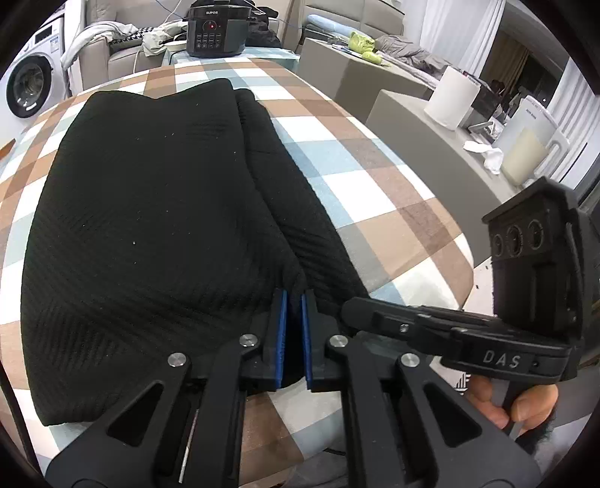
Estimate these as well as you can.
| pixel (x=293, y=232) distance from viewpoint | 16.9 cm |
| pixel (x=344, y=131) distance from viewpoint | 34.2 cm |
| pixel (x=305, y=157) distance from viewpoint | 27.9 cm |
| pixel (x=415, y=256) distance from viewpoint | 22.7 cm |
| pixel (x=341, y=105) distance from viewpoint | 75.8 cm |
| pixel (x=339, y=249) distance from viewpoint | 16.7 cm |
